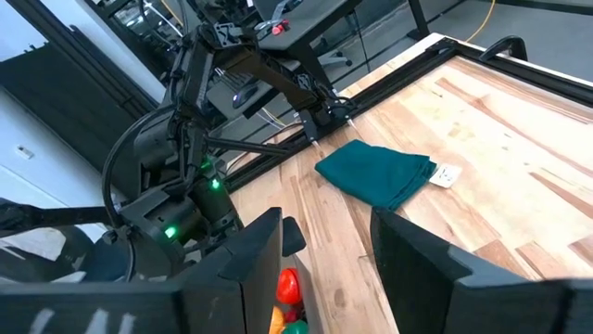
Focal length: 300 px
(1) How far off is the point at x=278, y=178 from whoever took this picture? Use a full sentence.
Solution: The camera is separated from the point at x=278, y=178 by 31.2in.
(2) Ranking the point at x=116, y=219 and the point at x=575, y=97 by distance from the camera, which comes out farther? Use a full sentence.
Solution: For the point at x=116, y=219 versus the point at x=575, y=97, the deeper object is the point at x=575, y=97.
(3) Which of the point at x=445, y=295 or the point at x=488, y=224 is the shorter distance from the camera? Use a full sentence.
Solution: Depth-wise, of the point at x=445, y=295 and the point at x=488, y=224, the nearer is the point at x=445, y=295.
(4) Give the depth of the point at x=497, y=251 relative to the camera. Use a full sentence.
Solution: The depth of the point at x=497, y=251 is 15.2in.
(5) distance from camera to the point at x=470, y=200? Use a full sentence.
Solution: The depth of the point at x=470, y=200 is 18.0in.
